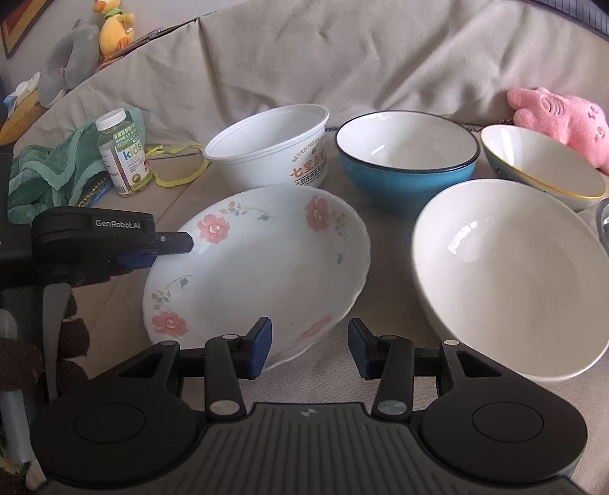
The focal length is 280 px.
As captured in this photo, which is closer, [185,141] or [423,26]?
[423,26]

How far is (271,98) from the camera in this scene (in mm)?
472

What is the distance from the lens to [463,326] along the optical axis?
0.593 ft

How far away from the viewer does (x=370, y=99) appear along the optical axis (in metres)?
0.435

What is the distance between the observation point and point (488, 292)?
0.193 metres

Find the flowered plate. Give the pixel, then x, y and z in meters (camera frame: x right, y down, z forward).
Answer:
[259, 266], at (-0.044, 0.009, 0.248)

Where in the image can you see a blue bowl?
[407, 178]

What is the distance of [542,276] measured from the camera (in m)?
0.183

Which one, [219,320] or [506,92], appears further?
[506,92]

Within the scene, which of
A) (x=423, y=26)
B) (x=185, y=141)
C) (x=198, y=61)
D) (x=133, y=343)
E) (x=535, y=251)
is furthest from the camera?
(x=185, y=141)

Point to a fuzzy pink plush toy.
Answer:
[560,118]

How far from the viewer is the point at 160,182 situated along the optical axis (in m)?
0.461

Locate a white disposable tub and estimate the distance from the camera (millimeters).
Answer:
(274, 152), 249 millimeters

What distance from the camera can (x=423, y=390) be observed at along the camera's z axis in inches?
6.17

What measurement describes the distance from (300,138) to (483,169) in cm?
23.6

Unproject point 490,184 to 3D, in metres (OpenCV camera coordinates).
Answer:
(0.143, -0.057, 0.186)

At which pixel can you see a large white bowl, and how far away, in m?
(506, 274), 0.197 m

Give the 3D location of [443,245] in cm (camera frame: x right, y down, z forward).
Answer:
(9.4, -0.8, 18.3)

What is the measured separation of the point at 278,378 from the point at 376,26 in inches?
19.97

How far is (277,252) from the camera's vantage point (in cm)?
25.5

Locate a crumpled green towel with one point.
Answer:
(45, 171)

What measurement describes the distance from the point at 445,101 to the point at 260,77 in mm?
333

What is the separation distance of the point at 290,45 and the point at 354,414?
0.529 meters
